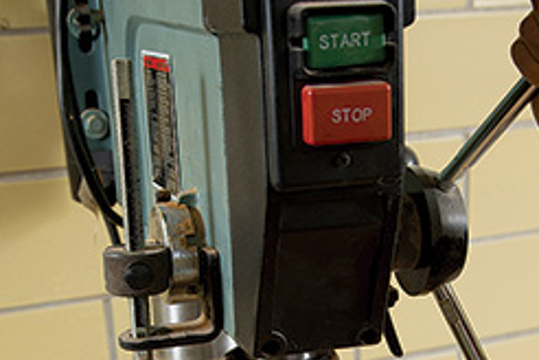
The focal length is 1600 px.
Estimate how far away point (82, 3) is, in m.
1.172
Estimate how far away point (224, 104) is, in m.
0.827
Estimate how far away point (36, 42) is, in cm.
132.2
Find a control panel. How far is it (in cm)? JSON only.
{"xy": [334, 58], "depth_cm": 79.2}
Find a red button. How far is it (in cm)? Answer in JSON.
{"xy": [347, 113], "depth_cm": 79.6}
